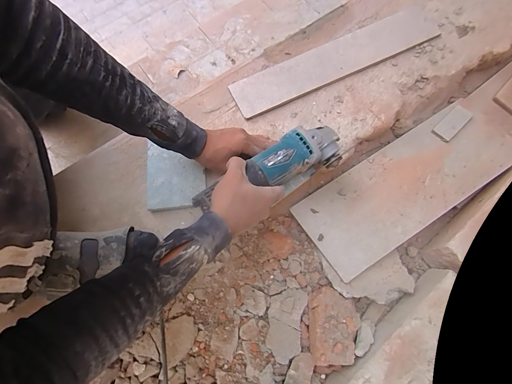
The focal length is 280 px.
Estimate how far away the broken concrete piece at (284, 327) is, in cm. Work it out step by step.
Opposite edges: (290, 288), (279, 363)
Physical size ~ 12.5 cm
Size in the image = sqrt((290 - 279)**2 + (363 - 288)**2) = 76 px
Distance from the camera = focal length * physical size / size in the image = 280 * 12.5 / 76 = 46.1 cm
